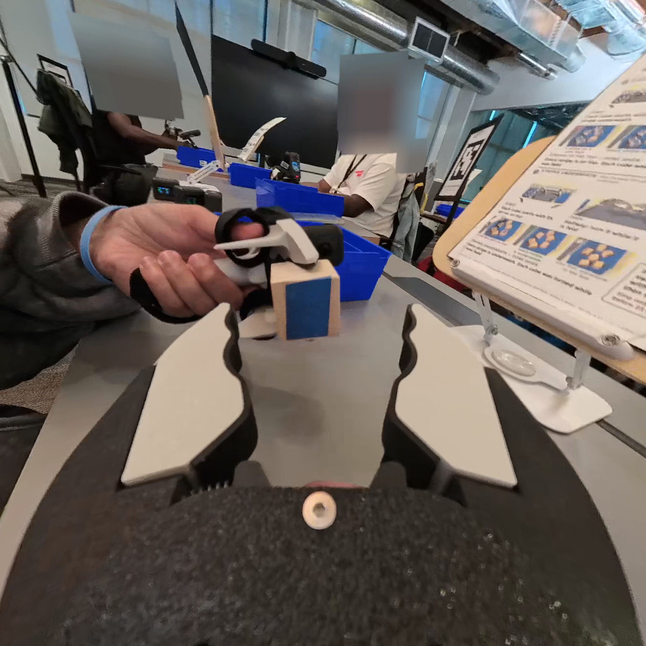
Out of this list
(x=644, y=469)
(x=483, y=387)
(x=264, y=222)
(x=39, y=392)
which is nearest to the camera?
(x=483, y=387)

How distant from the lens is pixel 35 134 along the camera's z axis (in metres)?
3.407

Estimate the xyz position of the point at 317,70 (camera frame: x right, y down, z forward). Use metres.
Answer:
(-0.063, -3.042, 3.260)

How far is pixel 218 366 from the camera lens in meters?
0.086

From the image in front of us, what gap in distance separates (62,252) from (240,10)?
555.1 cm

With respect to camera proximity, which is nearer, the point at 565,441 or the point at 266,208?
the point at 266,208

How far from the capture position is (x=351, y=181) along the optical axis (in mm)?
1360

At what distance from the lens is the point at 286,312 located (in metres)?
0.156

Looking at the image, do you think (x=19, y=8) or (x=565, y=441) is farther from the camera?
(x=19, y=8)

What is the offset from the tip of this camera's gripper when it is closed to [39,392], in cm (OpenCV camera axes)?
(-109.0, 27.6, 90.1)

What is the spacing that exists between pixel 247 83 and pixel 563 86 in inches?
180.55

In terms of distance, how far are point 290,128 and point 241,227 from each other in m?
4.183

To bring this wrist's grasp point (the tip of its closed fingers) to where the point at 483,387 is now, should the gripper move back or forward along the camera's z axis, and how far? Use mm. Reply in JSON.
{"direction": "back", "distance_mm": 64}

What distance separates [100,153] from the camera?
185.1cm

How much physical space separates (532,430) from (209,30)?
222.80 inches

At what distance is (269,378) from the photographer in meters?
0.311

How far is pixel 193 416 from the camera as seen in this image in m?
0.070

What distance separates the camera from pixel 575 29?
3.475 metres

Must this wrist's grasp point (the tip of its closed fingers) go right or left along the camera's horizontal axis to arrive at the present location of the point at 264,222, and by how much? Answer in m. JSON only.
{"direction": "left", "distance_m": 0.043}

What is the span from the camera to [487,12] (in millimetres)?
3064

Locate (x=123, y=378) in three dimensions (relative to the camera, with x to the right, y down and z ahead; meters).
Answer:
(-0.198, 0.055, 0.270)

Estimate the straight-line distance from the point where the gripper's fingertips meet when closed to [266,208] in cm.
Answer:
11.6

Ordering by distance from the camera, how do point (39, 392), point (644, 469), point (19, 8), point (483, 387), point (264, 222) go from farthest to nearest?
1. point (19, 8)
2. point (39, 392)
3. point (644, 469)
4. point (264, 222)
5. point (483, 387)

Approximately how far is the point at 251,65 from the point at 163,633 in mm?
4322

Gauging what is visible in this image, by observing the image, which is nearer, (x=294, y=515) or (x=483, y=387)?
(x=294, y=515)

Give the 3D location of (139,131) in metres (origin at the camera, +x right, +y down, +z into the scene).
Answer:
(-1.244, -1.304, 1.841)

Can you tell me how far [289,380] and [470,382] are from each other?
25.2 cm
